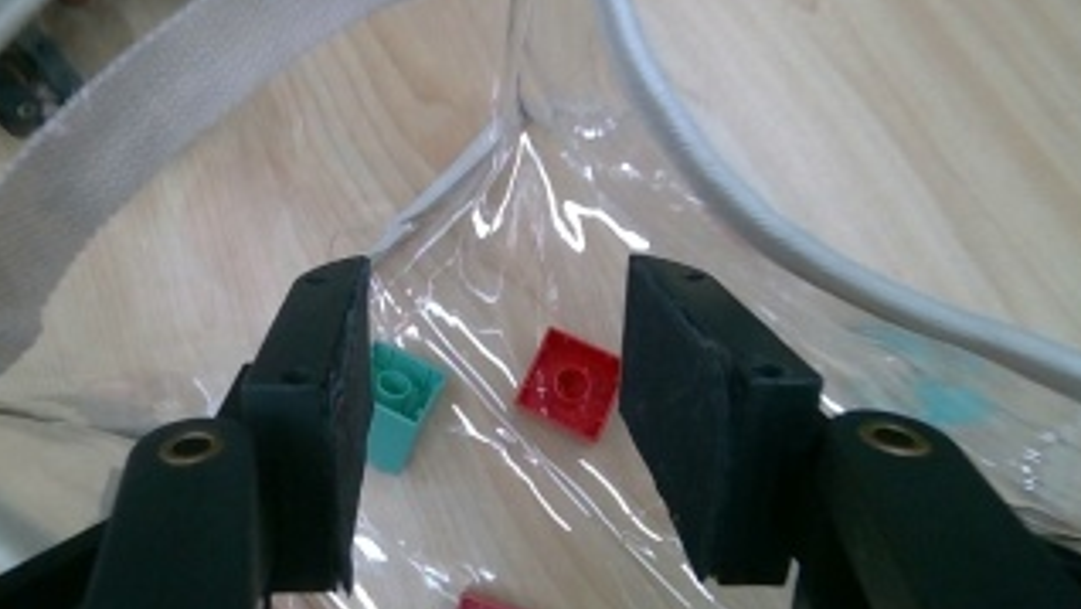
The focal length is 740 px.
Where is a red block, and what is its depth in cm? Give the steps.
Position in the image: (572, 382)
Edge pixels: (555, 421), (593, 345)
Apparent size = √((593 − 555)² + (421 − 345)²) = 85 px
Real size ≈ 3.0 cm
Depth = focal length × real size ÷ apparent size = 740 × 3.0 ÷ 85 = 26.1 cm
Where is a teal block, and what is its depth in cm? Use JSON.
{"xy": [399, 406], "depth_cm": 26.8}
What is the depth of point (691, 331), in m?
0.083
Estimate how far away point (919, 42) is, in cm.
30.3
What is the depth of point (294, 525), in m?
0.076
